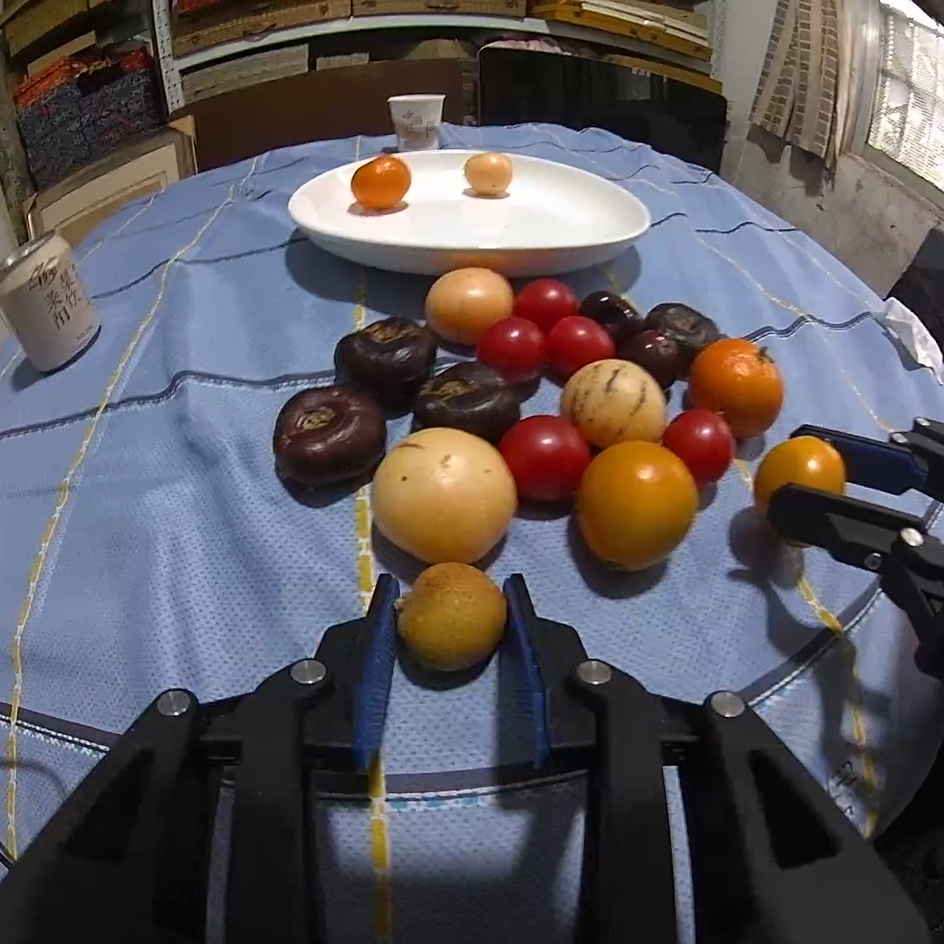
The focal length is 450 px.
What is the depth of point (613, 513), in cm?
11.9
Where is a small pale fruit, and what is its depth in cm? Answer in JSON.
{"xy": [489, 173], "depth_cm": 30.2}
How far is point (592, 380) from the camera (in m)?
0.145
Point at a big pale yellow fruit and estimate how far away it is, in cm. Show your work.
Pixel: (446, 495)
Edge pixels: (383, 458), (504, 534)
Size in the image = sqrt((504 - 383)^2 + (534 - 458)^2) = 143 px
Physical size: about 4.1 cm
Distance = focal length * physical size / size in the image = 450 * 4.1 / 143 = 12.9 cm
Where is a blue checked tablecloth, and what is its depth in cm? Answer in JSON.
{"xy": [128, 510], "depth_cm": 14.8}
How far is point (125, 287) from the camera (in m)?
0.276
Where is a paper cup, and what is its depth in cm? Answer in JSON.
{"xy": [413, 118], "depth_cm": 42.5}
